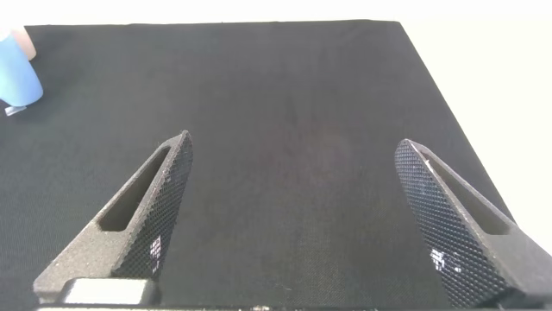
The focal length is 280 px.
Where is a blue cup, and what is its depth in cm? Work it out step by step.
Position in the image: (21, 92)
Endpoints: (21, 49), (21, 106)
Span in pixels = 106 - 49 = 57 px
Physical span ≈ 9.0 cm
Depth = focal length · physical span / span in pixels = 280 · 9.0 / 57 = 44.2 cm
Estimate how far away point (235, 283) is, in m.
0.279
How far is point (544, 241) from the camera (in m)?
0.295
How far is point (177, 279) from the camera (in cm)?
28.2
